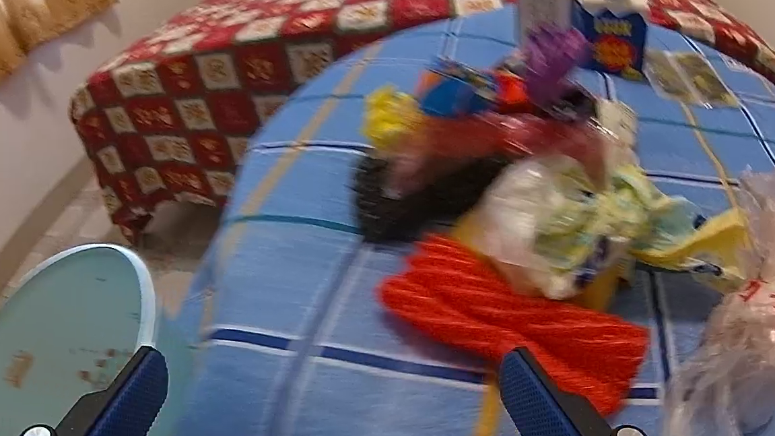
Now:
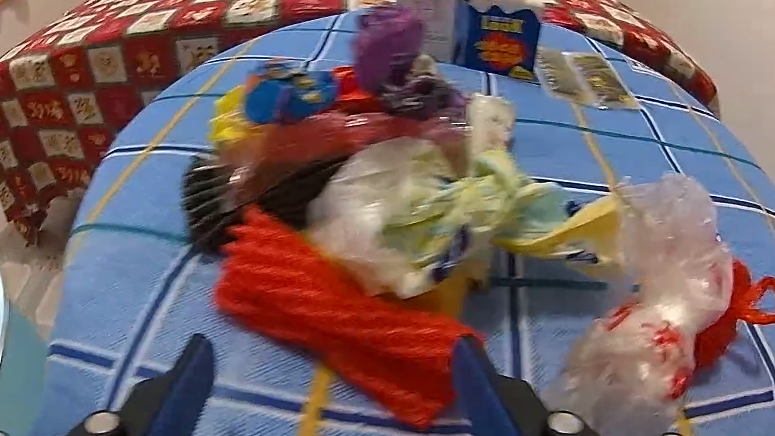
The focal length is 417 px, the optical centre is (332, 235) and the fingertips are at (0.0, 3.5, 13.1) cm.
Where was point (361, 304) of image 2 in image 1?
[532, 302]
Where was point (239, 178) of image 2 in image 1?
[407, 169]
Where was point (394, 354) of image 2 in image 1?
[583, 345]
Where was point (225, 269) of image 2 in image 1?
[402, 257]
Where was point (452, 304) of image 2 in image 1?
[604, 303]
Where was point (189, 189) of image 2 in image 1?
[357, 180]
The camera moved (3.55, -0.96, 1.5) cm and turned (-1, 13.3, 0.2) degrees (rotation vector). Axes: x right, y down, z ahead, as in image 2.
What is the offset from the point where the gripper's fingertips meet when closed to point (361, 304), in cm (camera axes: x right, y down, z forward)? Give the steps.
Same point in image 1: (532, 302)
Lens distortion: too large to triangulate
Estimated depth ≈ 14.8 cm
Right of the camera = (x - centre x) × depth / focal length = (361 - 332) × 14.8 / 417 = 1.0 cm
Down from the camera = (y - centre y) × depth / focal length = (304 - 235) × 14.8 / 417 = 2.4 cm
Offset = (right, down, depth) - fingertips = (1.0, 2.4, 14.8) - (0.0, 3.5, 13.1) = (1.0, -1.1, 1.7) cm
Is that point where the fingertips would close? no
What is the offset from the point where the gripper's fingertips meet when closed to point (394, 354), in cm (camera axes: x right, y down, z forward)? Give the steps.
Same point in image 1: (583, 345)
Lens distortion: too large to triangulate
Estimated depth ≈ 13.8 cm
Right of the camera ≈ 2.1 cm
Down from the camera ≈ 4.1 cm
Offset = (right, down, depth) - fingertips = (2.1, 4.1, 13.8) - (0.0, 3.5, 13.1) = (2.1, 0.6, 0.7) cm
Is that point where the fingertips would close? maybe
